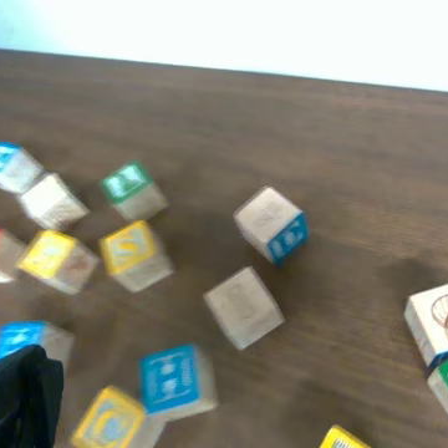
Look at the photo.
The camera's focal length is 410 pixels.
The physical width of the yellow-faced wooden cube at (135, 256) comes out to 4 cm.
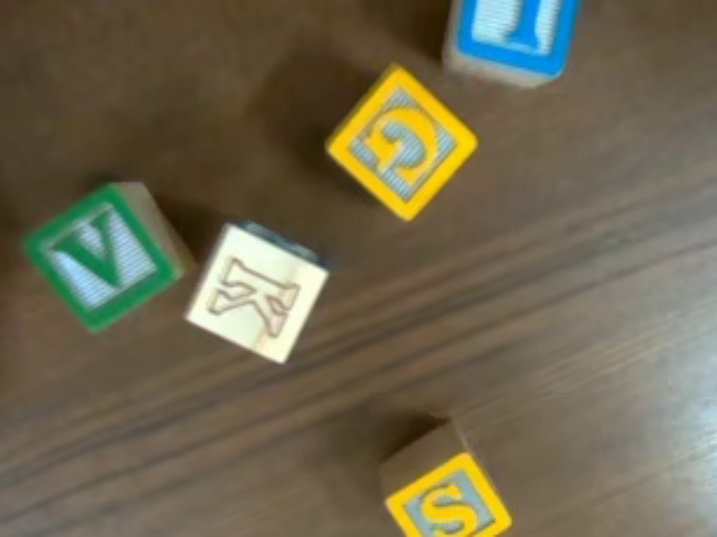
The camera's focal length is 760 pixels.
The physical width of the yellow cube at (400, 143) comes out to 3 cm.
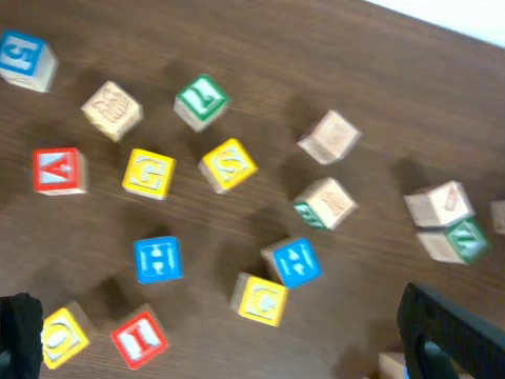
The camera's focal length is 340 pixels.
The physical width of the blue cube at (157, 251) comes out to 3 cm.
